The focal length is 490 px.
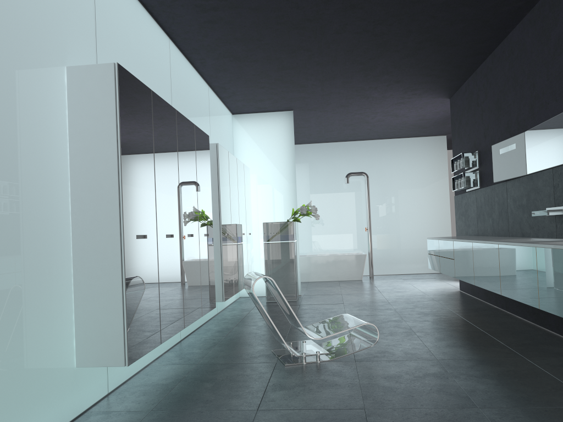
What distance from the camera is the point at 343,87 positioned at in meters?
8.53

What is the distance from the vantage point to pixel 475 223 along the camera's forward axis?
8291 mm

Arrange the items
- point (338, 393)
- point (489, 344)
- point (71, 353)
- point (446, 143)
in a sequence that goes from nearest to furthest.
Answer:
point (71, 353)
point (338, 393)
point (489, 344)
point (446, 143)

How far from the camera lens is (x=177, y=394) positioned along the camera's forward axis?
3.94 meters

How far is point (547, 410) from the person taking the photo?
3277mm

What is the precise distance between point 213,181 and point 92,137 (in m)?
3.26

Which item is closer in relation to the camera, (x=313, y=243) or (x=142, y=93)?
(x=142, y=93)

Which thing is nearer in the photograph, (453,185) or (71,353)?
(71,353)

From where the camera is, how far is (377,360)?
4.71 meters

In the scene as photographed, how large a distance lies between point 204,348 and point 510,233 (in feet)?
14.4

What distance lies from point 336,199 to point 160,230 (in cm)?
973

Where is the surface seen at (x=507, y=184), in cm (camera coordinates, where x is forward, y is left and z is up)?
(672, -312, 51)

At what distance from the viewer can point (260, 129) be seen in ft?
32.9

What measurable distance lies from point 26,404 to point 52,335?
465 mm

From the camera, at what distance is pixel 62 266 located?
11.3ft

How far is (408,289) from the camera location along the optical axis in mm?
10038

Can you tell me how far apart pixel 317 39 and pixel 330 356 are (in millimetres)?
4021

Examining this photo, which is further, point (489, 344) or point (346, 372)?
point (489, 344)

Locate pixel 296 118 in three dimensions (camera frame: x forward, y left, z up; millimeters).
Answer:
(10759, -322, 2267)

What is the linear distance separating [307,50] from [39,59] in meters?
4.21

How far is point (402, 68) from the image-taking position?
7.67 m

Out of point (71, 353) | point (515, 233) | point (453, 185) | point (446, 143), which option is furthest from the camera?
point (446, 143)

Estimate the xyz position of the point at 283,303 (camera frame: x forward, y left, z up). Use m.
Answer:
(4.85, -0.02, -0.82)
